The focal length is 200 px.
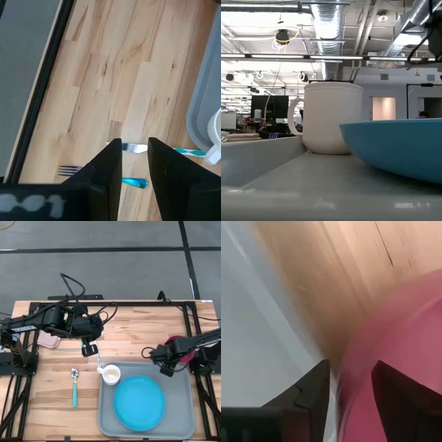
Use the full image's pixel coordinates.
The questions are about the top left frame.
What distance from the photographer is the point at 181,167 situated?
7.0 cm

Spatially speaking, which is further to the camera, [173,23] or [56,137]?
[56,137]

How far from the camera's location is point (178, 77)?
421 millimetres

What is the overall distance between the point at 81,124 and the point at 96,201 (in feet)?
1.463

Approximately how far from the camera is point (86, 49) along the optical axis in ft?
1.656

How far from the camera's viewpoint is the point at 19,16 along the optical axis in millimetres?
1747

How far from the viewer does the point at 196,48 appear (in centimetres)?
41.9

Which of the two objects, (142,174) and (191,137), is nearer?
(191,137)

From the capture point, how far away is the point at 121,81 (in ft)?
1.515

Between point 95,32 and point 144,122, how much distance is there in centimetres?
25.9

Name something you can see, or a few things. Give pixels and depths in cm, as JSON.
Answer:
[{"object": "teal-handled utensil", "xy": [191, 151], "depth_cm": 38.2}]

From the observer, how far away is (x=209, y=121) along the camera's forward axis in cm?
36.0

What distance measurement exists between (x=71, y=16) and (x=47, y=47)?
107 mm

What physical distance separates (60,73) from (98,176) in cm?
48.3

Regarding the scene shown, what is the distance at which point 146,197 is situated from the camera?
1.322ft

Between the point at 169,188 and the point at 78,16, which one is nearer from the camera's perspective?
the point at 169,188

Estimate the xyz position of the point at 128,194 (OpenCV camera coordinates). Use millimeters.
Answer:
(38, 177, 416)

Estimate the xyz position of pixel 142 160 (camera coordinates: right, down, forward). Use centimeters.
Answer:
(6.9, 10.6, 41.8)
